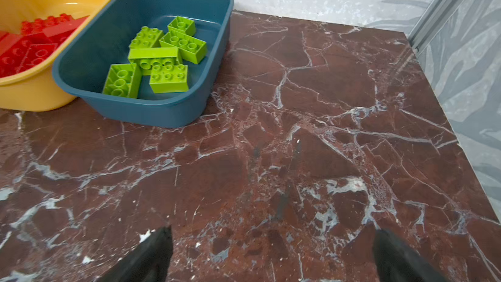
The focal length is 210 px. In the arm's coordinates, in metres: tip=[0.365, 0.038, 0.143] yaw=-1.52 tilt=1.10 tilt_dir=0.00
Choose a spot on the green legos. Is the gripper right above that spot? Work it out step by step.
Green legos: pixel (157, 58)
Where the gripper would land: (254, 260)
Gap right in the picture ≈ -0.150 m
Gap up in the picture ≈ 0.228 m
Picture right, in the arm's axes = (cos(yaw), sin(yaw)) = (cos(-1.52), sin(-1.52)) = (0.051, -0.999)
Picture up, in the arm's axes = (-sin(yaw), cos(yaw)) = (0.999, 0.051)
Move = gap right × picture right + gap up × picture up = -0.150 × (0.051, -0.999) + 0.228 × (0.999, 0.051) = (0.220, 0.161) m
Target = tip + move = (0.365, 0.038) + (0.220, 0.161) = (0.585, 0.199) m
Distance to move = √(0.220² + 0.161²) = 0.273 m
Lined up (within 0.02 m)? 0.273 ≥ 0.02, so no
